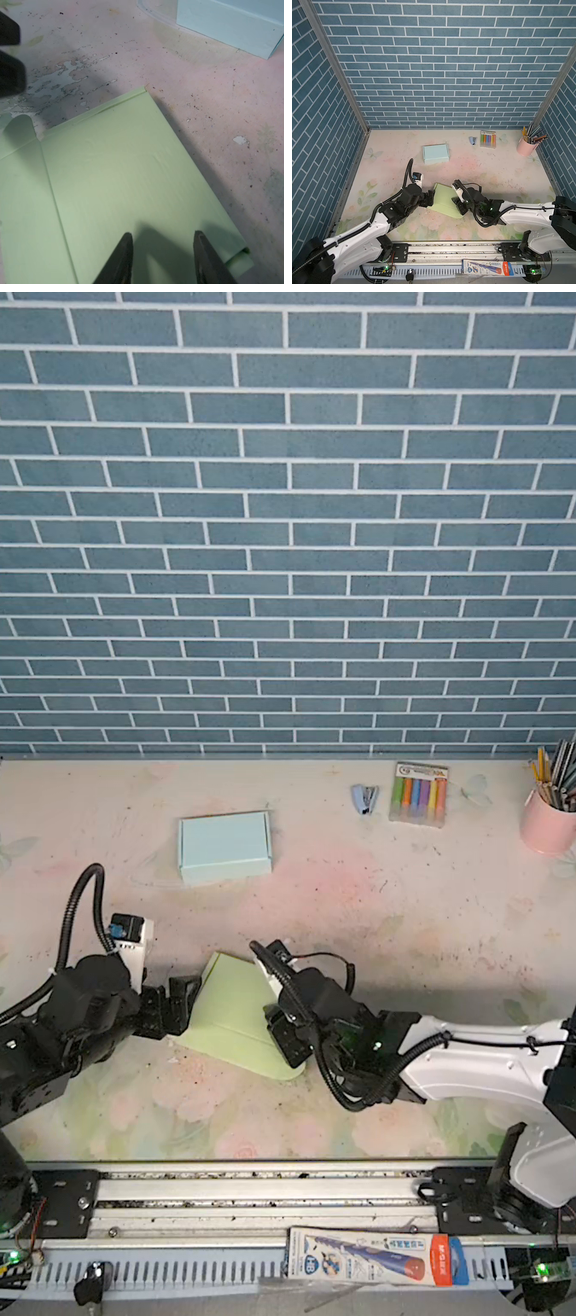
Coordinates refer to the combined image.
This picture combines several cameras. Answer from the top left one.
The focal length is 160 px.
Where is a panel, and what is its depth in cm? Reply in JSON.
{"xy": [127, 172], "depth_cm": 12.2}
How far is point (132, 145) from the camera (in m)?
0.13
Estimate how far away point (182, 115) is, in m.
0.20
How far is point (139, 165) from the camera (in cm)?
12.4
